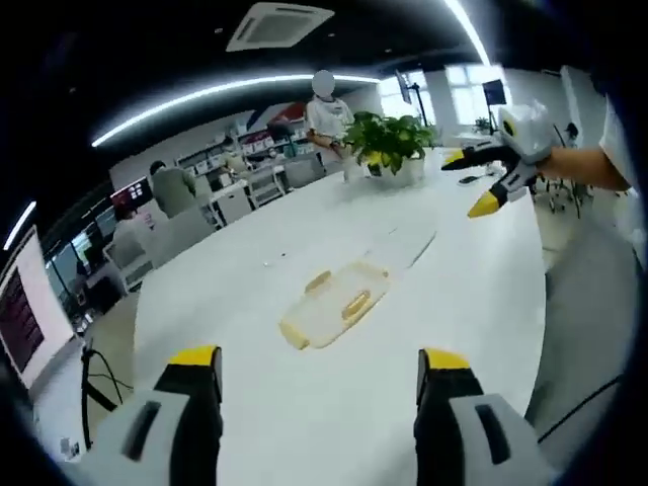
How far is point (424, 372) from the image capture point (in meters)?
0.08

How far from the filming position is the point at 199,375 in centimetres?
6.9

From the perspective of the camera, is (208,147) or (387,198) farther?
(208,147)

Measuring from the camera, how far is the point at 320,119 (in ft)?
4.70

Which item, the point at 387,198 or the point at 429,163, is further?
the point at 429,163

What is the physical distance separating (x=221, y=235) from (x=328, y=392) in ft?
2.91

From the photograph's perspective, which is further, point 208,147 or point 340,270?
point 208,147

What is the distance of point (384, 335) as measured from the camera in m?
0.27

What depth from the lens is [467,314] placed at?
0.814 ft

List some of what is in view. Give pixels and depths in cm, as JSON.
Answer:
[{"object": "potted plant", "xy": [391, 142], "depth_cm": 67.9}, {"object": "food container", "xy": [336, 304], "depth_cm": 35.4}]

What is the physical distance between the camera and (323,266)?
0.46 m

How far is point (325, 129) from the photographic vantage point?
146.6cm

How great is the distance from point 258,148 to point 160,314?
5.84m

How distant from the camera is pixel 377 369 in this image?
0.23 m

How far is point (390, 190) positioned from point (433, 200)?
0.22 metres

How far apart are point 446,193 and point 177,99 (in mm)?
4265

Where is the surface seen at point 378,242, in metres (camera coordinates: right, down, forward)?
(0.134, -0.021, 0.488)

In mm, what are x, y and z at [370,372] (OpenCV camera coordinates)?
(61, 151, 232)
